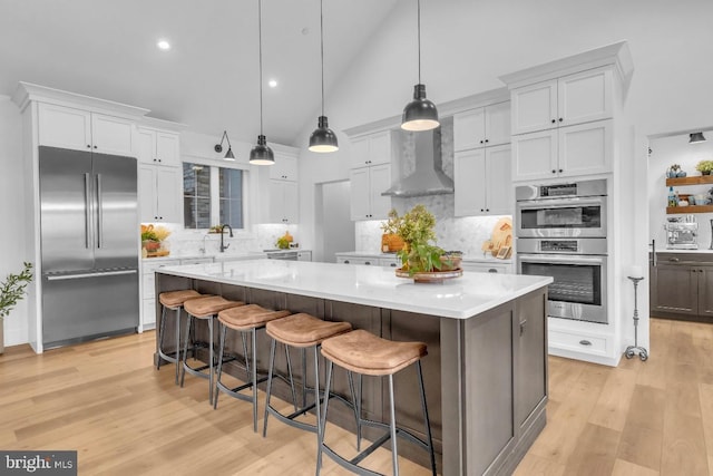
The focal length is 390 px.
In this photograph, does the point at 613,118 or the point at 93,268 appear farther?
the point at 93,268

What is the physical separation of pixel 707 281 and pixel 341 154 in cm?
532

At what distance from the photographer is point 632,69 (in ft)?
12.6

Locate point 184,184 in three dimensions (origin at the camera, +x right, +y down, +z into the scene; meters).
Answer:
(-2.63, -0.82, 6.00)

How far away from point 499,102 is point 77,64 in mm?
4771

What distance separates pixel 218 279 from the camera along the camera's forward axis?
2.79 meters

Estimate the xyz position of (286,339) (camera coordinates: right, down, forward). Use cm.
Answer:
(-38, 56, 216)

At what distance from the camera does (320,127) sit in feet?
10.5

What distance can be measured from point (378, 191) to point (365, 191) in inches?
8.6

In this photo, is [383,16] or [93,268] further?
[383,16]

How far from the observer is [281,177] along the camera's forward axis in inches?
270

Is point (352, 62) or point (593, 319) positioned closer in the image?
point (593, 319)

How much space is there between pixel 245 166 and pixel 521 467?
5.98 meters

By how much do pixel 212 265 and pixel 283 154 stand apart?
142 inches

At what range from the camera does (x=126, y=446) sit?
7.58ft

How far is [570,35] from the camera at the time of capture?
13.8 ft

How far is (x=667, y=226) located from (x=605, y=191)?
3.16 m

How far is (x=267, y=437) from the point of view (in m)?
2.39

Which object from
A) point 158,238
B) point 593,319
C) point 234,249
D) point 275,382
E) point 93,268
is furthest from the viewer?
point 234,249

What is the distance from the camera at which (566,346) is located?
12.3ft

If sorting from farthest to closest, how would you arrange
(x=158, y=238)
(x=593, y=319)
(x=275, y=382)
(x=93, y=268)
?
(x=158, y=238), (x=93, y=268), (x=593, y=319), (x=275, y=382)

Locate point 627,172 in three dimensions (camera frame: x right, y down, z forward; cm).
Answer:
(270, -65, 390)

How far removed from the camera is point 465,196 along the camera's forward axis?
4.72 meters
